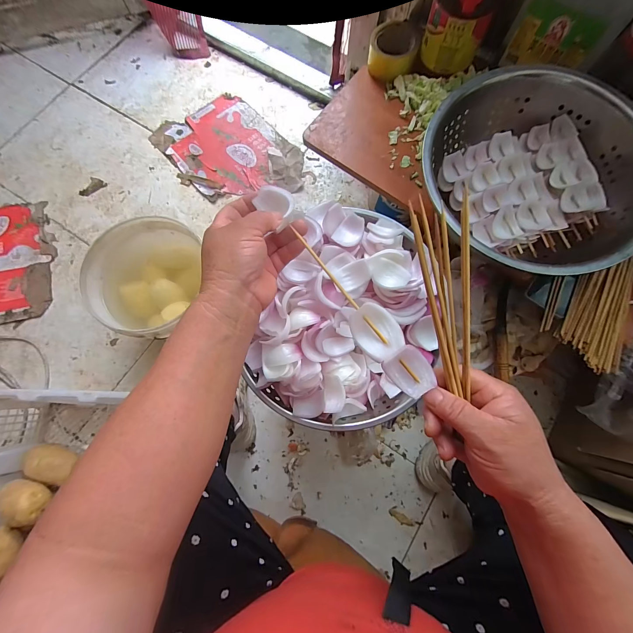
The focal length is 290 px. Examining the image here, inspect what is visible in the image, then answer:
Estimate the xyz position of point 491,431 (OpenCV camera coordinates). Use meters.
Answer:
(0.131, 0.086, 0.215)

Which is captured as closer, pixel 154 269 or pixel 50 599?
pixel 50 599

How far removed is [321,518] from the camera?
662 mm

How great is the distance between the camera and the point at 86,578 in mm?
167

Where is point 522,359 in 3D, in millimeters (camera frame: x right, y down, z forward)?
(417, 88, 583)

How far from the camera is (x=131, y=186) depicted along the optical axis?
2.789 ft

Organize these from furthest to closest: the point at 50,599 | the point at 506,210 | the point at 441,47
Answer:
the point at 441,47, the point at 506,210, the point at 50,599

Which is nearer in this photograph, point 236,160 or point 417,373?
point 417,373

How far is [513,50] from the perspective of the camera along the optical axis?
20.81 inches

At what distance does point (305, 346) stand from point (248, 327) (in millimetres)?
163

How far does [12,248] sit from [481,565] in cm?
122.8

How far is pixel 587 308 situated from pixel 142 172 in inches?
44.50

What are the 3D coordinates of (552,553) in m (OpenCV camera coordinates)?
(0.176, 0.177, 0.215)

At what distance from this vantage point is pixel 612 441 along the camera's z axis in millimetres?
546

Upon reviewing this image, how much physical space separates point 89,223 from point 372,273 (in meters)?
0.870

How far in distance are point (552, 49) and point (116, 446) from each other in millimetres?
829

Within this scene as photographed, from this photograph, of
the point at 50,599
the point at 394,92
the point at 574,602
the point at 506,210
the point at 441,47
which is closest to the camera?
the point at 50,599

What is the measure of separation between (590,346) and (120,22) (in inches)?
64.51

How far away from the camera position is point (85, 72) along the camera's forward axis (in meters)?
0.923

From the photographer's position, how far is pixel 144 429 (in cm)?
20.6

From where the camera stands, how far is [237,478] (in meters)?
0.678

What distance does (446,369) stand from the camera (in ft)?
0.824

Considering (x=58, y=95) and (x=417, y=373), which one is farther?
(x=58, y=95)
